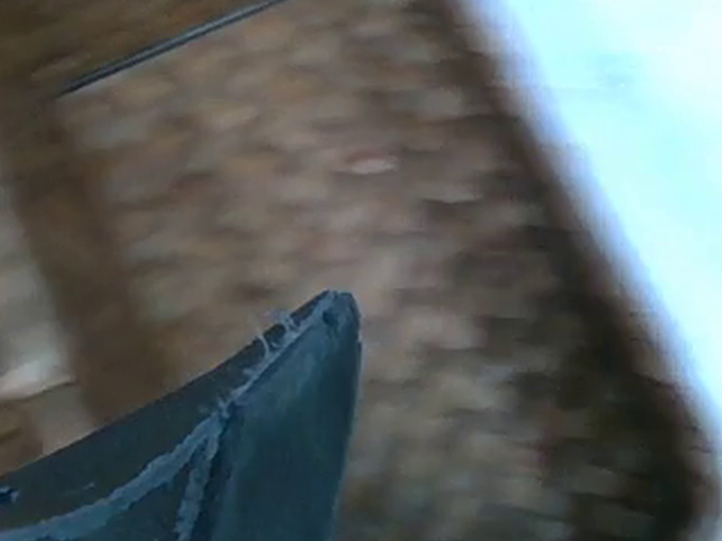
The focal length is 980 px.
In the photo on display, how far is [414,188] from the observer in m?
0.28

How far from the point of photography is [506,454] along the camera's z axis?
262 mm

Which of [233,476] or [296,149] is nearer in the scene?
[233,476]

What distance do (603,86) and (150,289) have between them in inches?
5.50

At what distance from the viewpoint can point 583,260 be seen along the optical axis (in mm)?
268

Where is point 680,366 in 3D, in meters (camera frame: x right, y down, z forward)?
(0.087, 0.027, 0.259)

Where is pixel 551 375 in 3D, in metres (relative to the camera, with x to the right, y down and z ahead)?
(0.052, 0.028, 0.263)

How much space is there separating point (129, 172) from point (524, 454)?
13.6 centimetres

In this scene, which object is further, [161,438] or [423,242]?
[423,242]

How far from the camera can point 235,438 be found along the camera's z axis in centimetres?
9.8

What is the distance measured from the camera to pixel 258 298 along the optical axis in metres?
0.28

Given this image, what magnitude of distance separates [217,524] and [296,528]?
2.8 cm

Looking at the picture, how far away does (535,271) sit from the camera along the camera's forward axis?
269 mm

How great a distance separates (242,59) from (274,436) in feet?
0.66

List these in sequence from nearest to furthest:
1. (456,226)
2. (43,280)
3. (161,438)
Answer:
(161,438)
(43,280)
(456,226)

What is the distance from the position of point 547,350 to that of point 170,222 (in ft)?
0.36

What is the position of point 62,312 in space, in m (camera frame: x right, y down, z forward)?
(-0.069, 0.009, 0.249)

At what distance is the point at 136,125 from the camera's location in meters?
0.29

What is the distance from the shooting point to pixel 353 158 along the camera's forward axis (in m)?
0.28

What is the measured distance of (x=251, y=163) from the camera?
0.940 feet

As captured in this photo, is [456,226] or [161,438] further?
[456,226]

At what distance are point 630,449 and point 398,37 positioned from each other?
136 millimetres

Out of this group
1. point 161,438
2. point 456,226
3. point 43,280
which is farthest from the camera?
point 456,226
